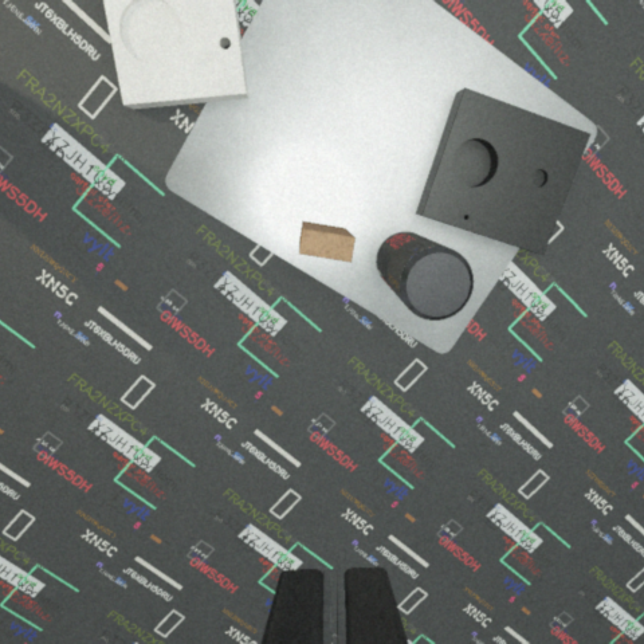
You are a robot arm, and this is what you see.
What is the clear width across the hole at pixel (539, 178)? Approximately 1.6 centimetres.
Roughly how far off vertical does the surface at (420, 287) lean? Approximately 90°.
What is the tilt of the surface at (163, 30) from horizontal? Approximately 0°.
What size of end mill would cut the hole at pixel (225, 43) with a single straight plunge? Approximately 0.9 centimetres.
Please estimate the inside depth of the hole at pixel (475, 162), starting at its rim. Approximately 2.0 centimetres.
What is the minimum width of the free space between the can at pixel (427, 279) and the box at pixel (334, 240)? Approximately 3.2 centimetres.
